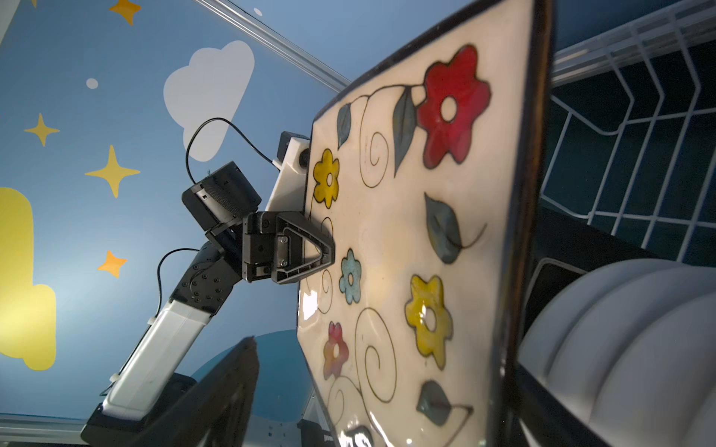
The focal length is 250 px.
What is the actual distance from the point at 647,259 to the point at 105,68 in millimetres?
919

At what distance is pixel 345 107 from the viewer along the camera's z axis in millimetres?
179

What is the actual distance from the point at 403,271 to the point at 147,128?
2.453ft

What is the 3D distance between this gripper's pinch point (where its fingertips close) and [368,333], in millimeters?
60

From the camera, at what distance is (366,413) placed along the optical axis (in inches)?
5.71

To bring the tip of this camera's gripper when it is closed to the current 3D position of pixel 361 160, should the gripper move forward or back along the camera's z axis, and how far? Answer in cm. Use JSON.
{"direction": "forward", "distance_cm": 6.4}

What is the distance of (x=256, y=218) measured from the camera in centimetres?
24.9

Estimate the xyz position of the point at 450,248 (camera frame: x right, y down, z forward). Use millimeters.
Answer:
(33, 13, 89)

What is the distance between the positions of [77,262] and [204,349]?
35.6 centimetres

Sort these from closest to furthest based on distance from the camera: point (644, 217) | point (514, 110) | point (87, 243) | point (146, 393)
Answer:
point (514, 110) → point (644, 217) → point (146, 393) → point (87, 243)

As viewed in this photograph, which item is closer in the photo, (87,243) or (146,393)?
(146,393)

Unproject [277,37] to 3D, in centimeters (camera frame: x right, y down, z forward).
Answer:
(-21.4, -41.7, 65.6)

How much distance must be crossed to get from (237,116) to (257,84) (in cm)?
9.6

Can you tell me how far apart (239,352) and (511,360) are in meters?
0.089

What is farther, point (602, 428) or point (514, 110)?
point (602, 428)

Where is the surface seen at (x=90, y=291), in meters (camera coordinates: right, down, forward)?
(-0.641, 0.186, 0.596)

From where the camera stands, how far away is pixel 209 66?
63.3 cm

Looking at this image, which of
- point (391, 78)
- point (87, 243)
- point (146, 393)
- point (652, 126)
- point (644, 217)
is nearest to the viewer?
point (391, 78)

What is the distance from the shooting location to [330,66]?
69.7 centimetres

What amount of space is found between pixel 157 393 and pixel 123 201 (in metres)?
0.452

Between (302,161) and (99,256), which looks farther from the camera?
(99,256)

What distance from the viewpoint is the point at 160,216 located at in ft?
2.070

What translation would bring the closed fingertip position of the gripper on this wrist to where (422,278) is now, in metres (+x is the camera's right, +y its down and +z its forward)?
(0.026, -0.023, 0.010)

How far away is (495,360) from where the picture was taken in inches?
2.97

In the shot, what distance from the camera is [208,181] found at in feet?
0.936

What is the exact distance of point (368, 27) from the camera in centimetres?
49.6

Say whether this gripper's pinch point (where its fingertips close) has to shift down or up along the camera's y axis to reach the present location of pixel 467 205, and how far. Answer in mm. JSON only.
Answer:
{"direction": "up", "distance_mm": 52}
